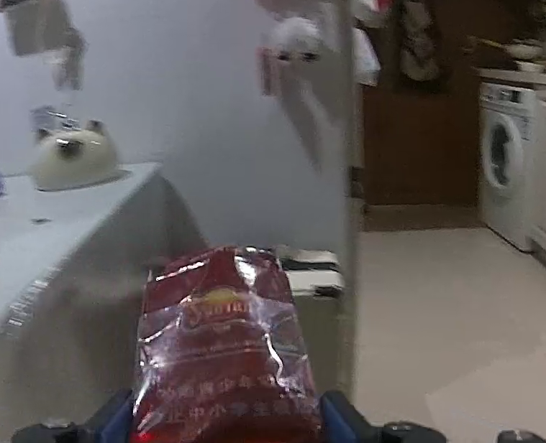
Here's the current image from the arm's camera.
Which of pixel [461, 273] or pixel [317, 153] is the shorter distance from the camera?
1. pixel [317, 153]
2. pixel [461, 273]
1.

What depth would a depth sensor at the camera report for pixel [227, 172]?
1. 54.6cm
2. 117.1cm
2.

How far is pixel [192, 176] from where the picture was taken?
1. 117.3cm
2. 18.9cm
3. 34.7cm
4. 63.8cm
1.

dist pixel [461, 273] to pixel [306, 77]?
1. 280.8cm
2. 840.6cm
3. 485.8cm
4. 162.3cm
4.

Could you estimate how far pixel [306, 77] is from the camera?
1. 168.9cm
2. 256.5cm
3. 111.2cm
3.

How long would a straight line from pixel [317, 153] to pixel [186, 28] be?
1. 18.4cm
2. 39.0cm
2.

